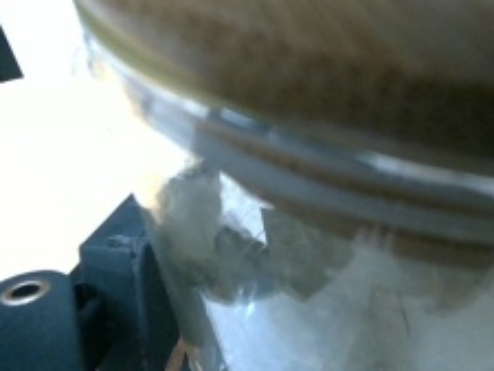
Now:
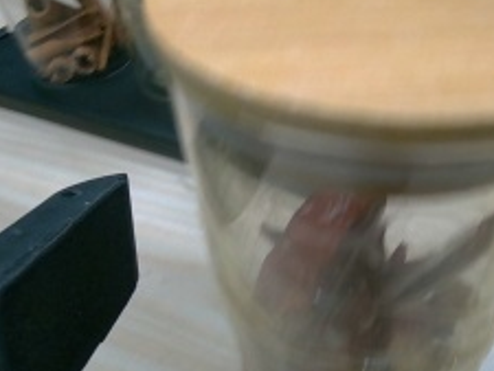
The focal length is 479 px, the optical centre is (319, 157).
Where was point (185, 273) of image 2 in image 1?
out of view
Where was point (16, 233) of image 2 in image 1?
on the gripper
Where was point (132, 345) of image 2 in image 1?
out of view
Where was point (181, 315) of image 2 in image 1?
out of view
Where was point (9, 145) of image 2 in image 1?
out of view
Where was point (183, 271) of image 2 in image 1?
out of view
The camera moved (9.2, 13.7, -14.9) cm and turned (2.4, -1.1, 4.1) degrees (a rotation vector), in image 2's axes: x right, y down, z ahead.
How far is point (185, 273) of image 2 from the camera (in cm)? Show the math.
Match in image 1: out of view, so can't triangulate
Estimated depth ≈ 21.4 cm
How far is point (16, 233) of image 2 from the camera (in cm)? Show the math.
Match in image 1: it moves with the camera, so can't triangulate
Estimated depth ≈ 6.6 cm
